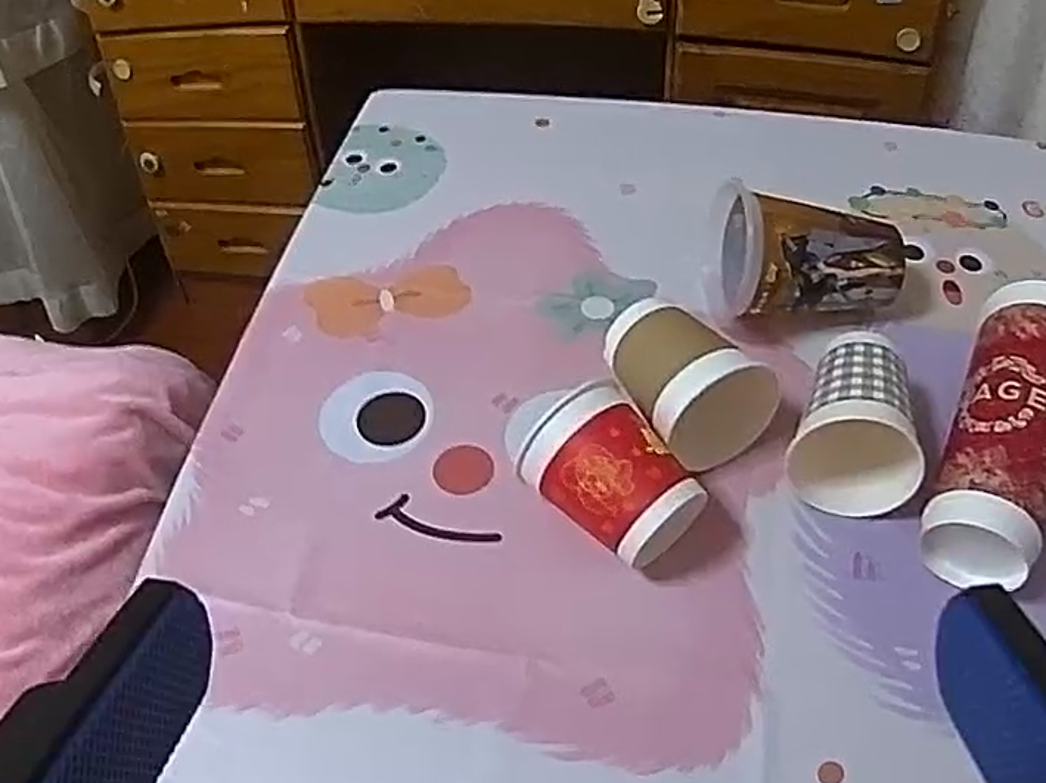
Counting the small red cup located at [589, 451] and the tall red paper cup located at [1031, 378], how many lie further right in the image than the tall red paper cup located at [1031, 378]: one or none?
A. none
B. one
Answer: A
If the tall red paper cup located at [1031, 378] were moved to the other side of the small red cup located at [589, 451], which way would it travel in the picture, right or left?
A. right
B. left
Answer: B
